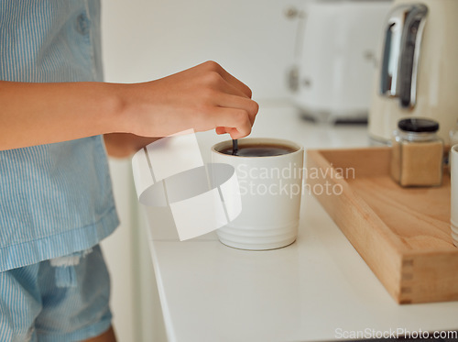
Find which of the glass jar at (417, 153) and the spot at (398, 267) lies farther from the camera. Use a full sentence. Answer: From the camera's viewpoint, the farther of the glass jar at (417, 153) and the spot at (398, 267) is the glass jar at (417, 153).
Find the depth of the white ceramic mug at (264, 196). Measure in metres. Use a full sentence. Answer: The distance from the camera to the white ceramic mug at (264, 196) is 0.783 m.
How far back from the lens is the spot at (166, 115), in metres? Use a full sentence. Answer: The picture puts the spot at (166, 115) at a depth of 0.726 m.
